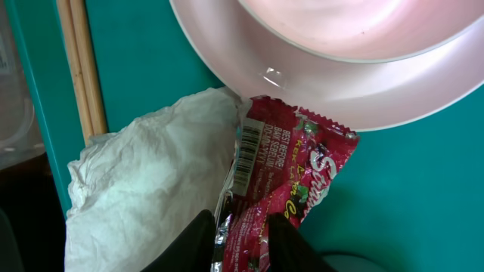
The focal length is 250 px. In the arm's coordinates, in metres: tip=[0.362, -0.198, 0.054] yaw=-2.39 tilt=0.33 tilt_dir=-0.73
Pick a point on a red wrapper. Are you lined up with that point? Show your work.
Red wrapper: at (296, 147)
Spot straight below the gripper: (240, 217)
Offset right in the picture ≈ 0.024 m
Offset up in the picture ≈ 0.027 m
Picture right, in the arm's axes = (cos(yaw), sin(yaw)) = (cos(-2.39), sin(-2.39)) = (-0.731, -0.683)
Picture up, in the arm's axes = (-sin(yaw), cos(yaw)) = (0.683, -0.731)
Move = offset right · picture right + offset up · picture up = 0.024 · (-0.731, -0.683) + 0.027 · (0.683, -0.731) = (0.001, -0.036) m
Goal = tip + move = (0.362, -0.198) + (0.001, -0.036) = (0.363, -0.234) m
Distance to move = √(0.001² + (-0.036)²) = 0.036 m
Lined up (within 0.02 m)? 0.036 ≥ 0.02, so no
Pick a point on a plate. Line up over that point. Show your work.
Plate: at (373, 97)
Spot straight below the gripper: (240, 217)
Offset right in the picture ≈ 0.068 m
Offset up in the picture ≈ 0.051 m
Picture right, in the arm's axes = (cos(yaw), sin(yaw)) = (cos(-2.39), sin(-2.39)) = (-0.731, -0.683)
Picture up, in the arm's axes = (-sin(yaw), cos(yaw)) = (0.683, -0.731)
Move = offset right · picture right + offset up · picture up = 0.068 · (-0.731, -0.683) + 0.051 · (0.683, -0.731) = (-0.015, -0.084) m
Goal = tip + move = (0.362, -0.198) + (-0.015, -0.084) = (0.347, -0.282) m
Distance to move = √((-0.015)² + (-0.084)²) = 0.085 m
Lined up already (within 0.02 m)? 0.085 ≥ 0.02, so no
